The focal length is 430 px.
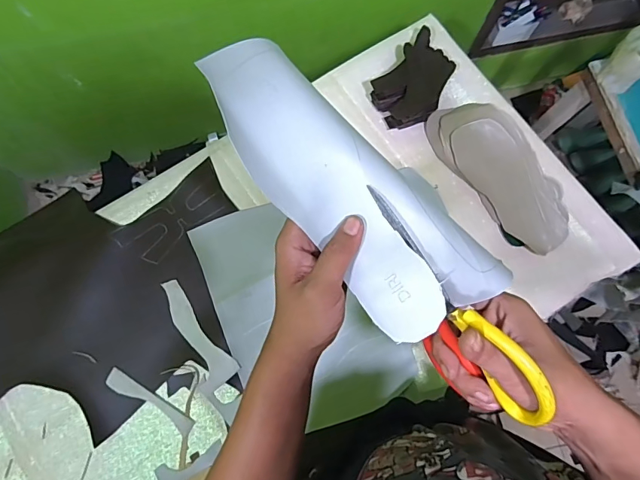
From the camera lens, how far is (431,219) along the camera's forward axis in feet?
1.115

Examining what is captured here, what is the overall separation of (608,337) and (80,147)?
5.950 ft

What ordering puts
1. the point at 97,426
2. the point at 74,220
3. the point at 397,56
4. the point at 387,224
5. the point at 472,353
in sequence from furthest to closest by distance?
the point at 397,56 > the point at 74,220 > the point at 97,426 > the point at 387,224 > the point at 472,353

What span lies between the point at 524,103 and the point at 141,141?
54.03 inches

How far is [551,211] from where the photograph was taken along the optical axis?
0.747m

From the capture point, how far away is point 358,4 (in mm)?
1018

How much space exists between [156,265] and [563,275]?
700mm

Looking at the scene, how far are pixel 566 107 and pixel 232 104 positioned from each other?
1111 mm

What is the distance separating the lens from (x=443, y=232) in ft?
1.120

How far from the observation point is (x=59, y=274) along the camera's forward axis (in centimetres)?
73.7

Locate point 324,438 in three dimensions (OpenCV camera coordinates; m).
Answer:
(0.007, 0.313, 0.679)

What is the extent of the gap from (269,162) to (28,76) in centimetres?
106.2

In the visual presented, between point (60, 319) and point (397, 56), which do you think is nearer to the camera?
point (60, 319)

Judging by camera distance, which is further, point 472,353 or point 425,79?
point 425,79

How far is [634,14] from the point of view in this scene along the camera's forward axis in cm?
138.1

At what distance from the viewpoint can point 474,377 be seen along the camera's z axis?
0.346 metres

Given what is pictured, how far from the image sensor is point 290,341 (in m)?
0.332

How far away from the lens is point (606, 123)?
3.198ft

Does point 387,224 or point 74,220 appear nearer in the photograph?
point 387,224

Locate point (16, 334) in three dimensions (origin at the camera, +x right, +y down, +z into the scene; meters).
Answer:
(-0.520, 0.162, 0.740)

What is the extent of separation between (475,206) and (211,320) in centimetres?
50.2

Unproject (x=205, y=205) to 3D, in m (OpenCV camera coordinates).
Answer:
(-0.204, -0.063, 0.771)

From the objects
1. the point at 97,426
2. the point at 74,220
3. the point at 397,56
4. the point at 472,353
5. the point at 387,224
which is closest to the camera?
the point at 472,353
